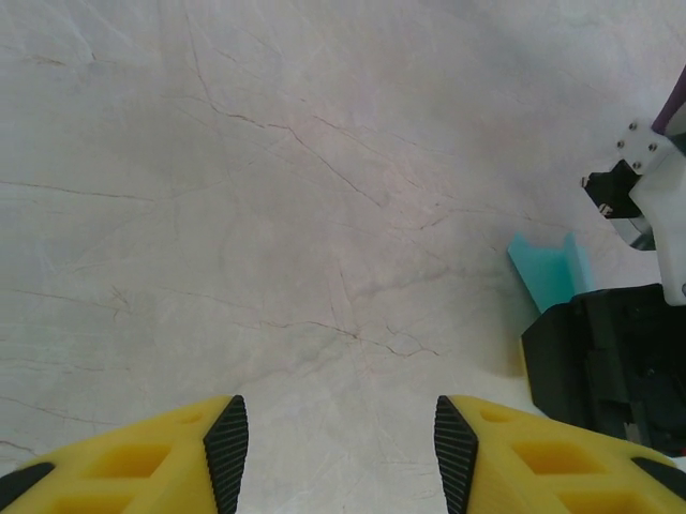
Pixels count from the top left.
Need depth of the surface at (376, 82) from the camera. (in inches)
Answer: Around 8.9 in.
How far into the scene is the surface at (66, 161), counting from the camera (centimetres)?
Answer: Around 15.4 cm.
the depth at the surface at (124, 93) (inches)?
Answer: Around 6.5 in.
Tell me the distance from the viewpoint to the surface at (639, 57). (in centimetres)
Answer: Around 36.3 cm.
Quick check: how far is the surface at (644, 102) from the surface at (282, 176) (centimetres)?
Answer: Around 34.7 cm.
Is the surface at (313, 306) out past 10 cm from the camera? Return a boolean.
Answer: True
